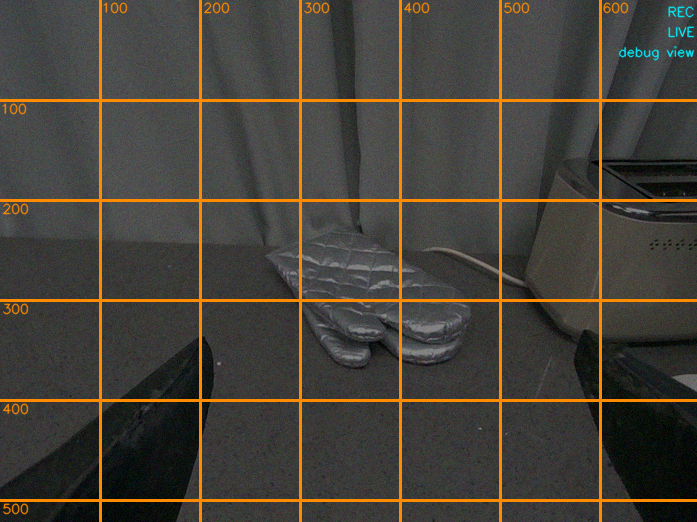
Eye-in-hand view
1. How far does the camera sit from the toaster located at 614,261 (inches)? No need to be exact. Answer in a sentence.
The toaster located at 614,261 lies at roughly 18 inches from the camera.
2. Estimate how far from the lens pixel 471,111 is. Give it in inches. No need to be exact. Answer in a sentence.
The distance between the lens and pixel 471,111 is 22 inches.
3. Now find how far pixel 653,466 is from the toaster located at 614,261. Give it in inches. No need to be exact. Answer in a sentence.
Between the toaster located at 614,261 and pixel 653,466, the distance is 17 inches.
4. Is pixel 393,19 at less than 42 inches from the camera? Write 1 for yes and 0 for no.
1
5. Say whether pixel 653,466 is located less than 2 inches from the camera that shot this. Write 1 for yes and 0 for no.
0
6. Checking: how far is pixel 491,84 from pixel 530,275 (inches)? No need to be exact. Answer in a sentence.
In the real scene, pixel 491,84 and pixel 530,275 are separated by 10 inches, point to point.
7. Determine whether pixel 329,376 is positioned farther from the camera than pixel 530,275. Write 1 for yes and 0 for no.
0
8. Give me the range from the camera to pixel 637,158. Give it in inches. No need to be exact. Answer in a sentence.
Seen from the camera, pixel 637,158 lies at a depth of 22 inches.
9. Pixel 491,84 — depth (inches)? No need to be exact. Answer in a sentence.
Looking through the camera, pixel 491,84 is about 21 inches away.
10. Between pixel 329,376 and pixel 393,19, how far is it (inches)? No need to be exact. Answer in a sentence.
The distance from pixel 393,19 to pixel 329,376 is 16 inches.
